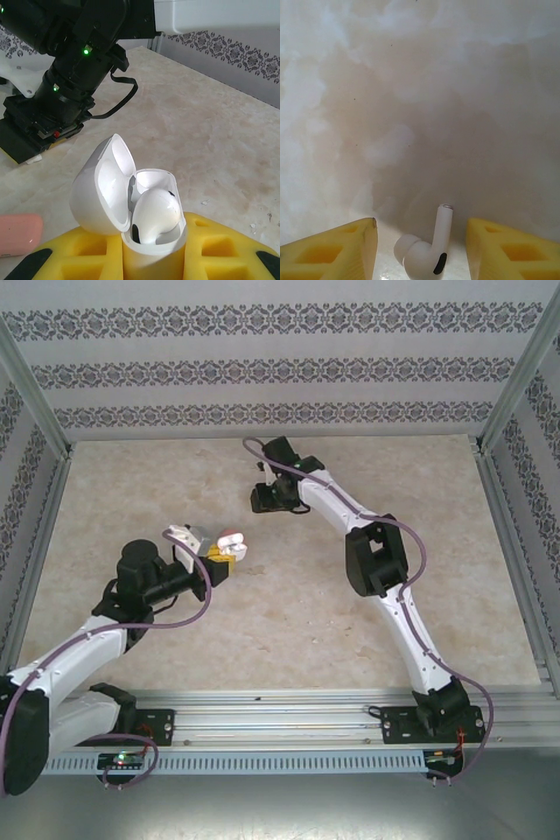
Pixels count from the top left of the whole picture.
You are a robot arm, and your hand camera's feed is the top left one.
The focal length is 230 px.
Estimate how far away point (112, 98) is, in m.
0.514
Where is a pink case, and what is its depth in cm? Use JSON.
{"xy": [8, 234], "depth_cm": 23.8}
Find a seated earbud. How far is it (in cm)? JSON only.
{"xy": [156, 213], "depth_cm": 7.0}
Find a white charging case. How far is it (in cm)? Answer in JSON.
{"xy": [122, 198], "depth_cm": 7.8}
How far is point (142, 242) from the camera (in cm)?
7.0
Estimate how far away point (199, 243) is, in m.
0.065
